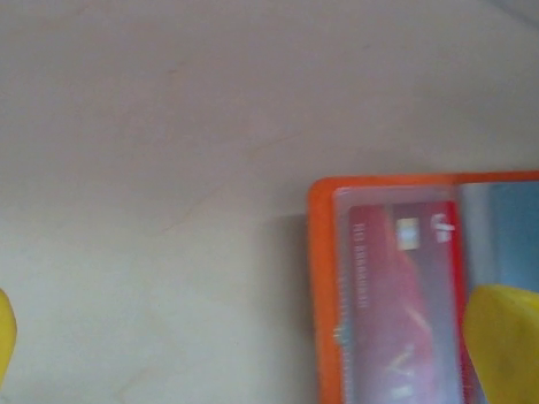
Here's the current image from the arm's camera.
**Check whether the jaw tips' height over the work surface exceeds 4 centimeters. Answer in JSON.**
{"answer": true}

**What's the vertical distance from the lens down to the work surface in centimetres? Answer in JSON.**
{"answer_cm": 17.3}

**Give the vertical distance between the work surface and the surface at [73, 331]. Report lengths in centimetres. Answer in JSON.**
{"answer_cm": 0.0}

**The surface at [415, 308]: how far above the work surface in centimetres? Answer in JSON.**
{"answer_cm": 2.1}

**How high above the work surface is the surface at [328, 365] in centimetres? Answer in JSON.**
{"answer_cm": 2.7}

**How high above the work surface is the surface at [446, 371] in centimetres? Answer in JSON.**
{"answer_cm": 1.8}

